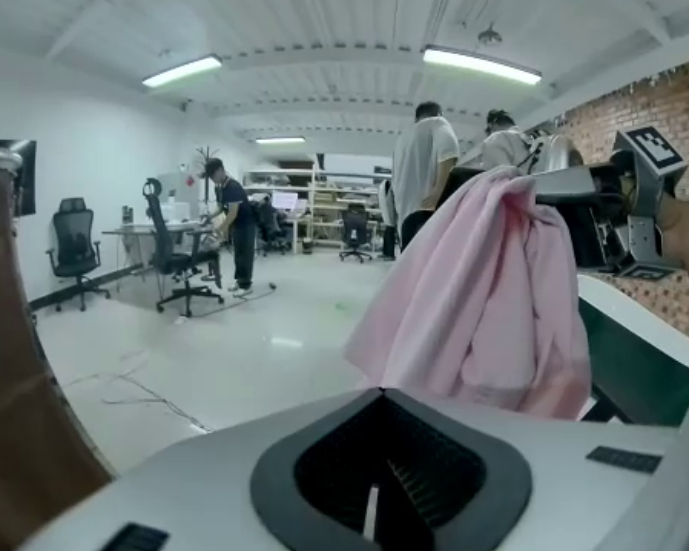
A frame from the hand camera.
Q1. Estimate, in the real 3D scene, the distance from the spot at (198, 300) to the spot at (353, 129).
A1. From the spot at (198, 300) to the spot at (353, 129) it is 4.30 m.

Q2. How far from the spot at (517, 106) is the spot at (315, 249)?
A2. The Euclidean distance from the spot at (315, 249) to the spot at (517, 106) measures 4.79 m.

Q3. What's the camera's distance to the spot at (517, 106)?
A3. The camera is separated from the spot at (517, 106) by 2.53 m.

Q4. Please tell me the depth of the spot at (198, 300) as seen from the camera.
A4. From the look of it, the spot at (198, 300) is 2.41 m from the camera.

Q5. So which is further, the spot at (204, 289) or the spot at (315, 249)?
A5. Looking at the spot at (204, 289) and the spot at (315, 249), the one further back is the spot at (315, 249).

